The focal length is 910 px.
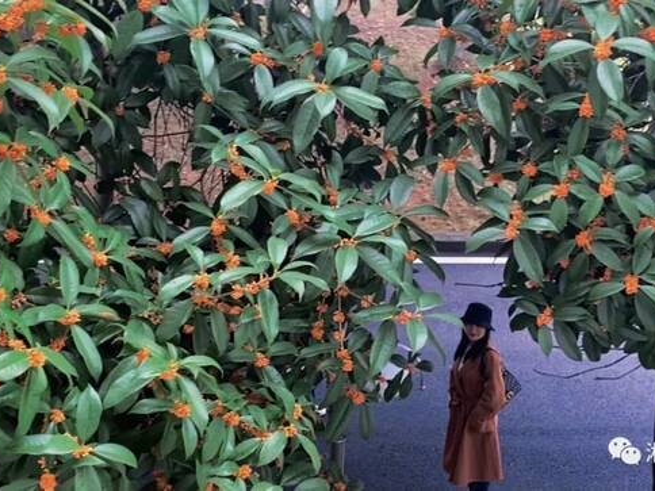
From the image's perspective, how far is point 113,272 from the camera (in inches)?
80.6

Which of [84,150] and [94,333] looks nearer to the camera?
[94,333]

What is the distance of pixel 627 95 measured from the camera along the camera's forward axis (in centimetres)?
239

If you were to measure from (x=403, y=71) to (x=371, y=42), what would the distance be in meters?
0.17

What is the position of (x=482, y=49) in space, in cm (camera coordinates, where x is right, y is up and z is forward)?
(42, 53, 244)

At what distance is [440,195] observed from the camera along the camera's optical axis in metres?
2.31

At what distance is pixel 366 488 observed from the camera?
188 inches

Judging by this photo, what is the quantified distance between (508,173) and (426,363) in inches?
24.9

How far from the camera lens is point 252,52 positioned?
2.26 metres

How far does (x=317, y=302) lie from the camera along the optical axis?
7.43ft

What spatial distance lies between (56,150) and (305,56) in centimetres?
69

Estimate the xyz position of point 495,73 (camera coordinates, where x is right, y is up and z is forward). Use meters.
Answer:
(0.40, 0.41, 2.18)

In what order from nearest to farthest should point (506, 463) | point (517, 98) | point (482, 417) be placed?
point (517, 98) → point (482, 417) → point (506, 463)

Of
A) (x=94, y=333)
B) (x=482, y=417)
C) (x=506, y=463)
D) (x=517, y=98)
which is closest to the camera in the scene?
(x=94, y=333)

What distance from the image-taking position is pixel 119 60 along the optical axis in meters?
2.31

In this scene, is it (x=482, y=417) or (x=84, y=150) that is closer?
(x=84, y=150)

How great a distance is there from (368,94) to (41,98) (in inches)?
32.9

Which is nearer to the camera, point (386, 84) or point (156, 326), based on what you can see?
point (156, 326)

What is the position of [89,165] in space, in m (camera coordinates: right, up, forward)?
(-0.64, 0.22, 2.46)

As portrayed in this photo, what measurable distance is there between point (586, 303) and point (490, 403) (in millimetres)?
1689

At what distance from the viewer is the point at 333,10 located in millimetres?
2221

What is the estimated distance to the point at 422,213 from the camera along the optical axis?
229 centimetres

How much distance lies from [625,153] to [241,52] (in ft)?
3.30
